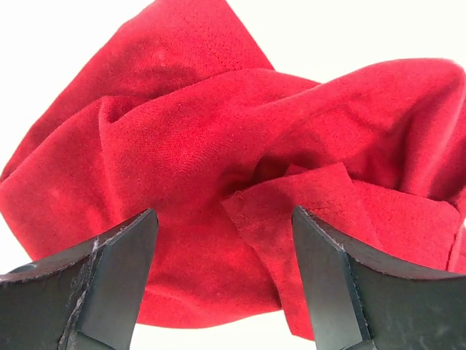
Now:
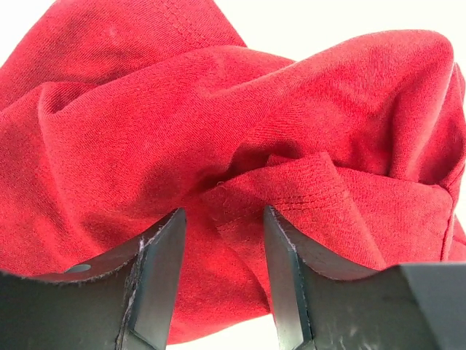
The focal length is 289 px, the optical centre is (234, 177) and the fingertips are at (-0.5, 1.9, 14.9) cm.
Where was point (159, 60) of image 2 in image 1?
[198, 80]
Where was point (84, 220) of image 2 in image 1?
[127, 213]
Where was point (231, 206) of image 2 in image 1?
[252, 209]
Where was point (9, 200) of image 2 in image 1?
[68, 192]
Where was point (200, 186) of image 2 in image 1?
[225, 189]
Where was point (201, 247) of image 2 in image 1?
[223, 244]
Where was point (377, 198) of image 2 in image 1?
[387, 209]
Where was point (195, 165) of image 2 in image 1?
[223, 171]
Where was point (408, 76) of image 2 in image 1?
[421, 100]
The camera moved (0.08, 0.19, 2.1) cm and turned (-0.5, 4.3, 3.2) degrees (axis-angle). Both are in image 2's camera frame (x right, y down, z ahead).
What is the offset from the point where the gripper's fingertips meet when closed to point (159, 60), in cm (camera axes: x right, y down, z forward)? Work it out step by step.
Same point in image 1: (198, 80)
Lens distortion: small
Corrected for the turn = (198, 80) rotated by (0.5, -4.3, -3.2) degrees = (170, 79)
Disparity in y = 79 - 60 = 19 px
Pixels from centre = 79 - 177 = -98 px
Depth = (focal length × move down - pixels from centre × move ahead) / disparity = (289 × 0.19 - (-98) × 2.1) / 19 = (54.91 - (-205.8)) / 19 = 260.71 / 19 = 13.7 cm
Right of the camera = (x - centre x) × depth / focal length = (159 - 234) × 13.7 / 289 = -3.6 cm
Down from the camera = (y - centre y) × depth / focal length = (60 - 177) × 13.7 / 289 = -5.5 cm
Offset = (right, down, depth) - fingertips = (-3.6, -5.5, 13.7) - (-0.5, 1.9, 14.9) = (-3.1, -7.4, -1.2) cm
Would the fingertips close on that exact spot? no
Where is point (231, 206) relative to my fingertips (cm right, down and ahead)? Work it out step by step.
Same point in image 1: (252, 209)
Lens distortion: small
Corrected for the turn = (252, 209) rotated by (0.5, -4.3, -3.2) degrees = (232, 206)
Disparity in x = 232 - 231 = 1 px, too small to triangulate
Estimated depth ≈ 14.6 cm
Right of the camera = (x - centre x) × depth / focal length = (231 - 234) × 14.6 / 289 = -0.2 cm
Down from the camera = (y - centre y) × depth / focal length = (206 - 177) × 14.6 / 289 = 1.5 cm
Offset = (right, down, depth) - fingertips = (-0.2, 1.5, 14.6) - (-0.5, 1.9, 14.9) = (0.3, -0.4, -0.3) cm
Would the fingertips close on that exact spot? yes
